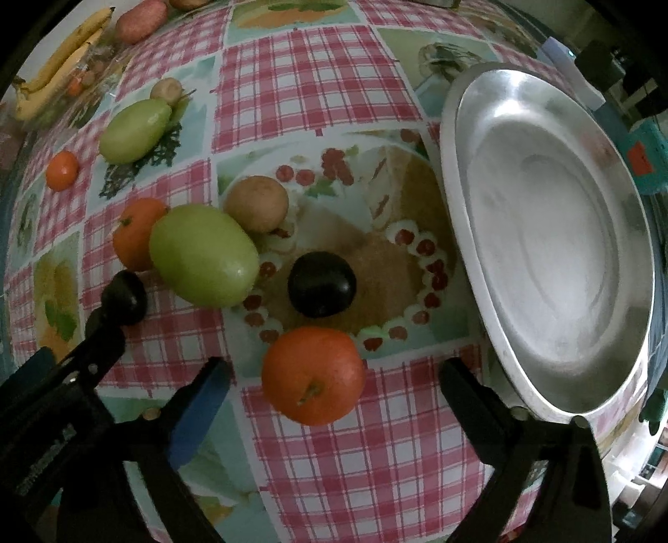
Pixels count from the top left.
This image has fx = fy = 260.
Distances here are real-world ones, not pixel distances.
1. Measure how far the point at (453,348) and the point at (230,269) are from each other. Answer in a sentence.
The real-world distance between the point at (453,348) and the point at (230,269) is approximately 10.4 cm.
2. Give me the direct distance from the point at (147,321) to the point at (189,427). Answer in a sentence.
The straight-line distance between the point at (147,321) and the point at (189,427) is 7.6 cm.
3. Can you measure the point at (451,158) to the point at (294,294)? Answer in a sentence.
The straight-line distance between the point at (451,158) and the point at (294,294) is 8.3 cm.
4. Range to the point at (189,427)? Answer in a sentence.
The range from the camera to the point at (189,427) is 6.7 cm.
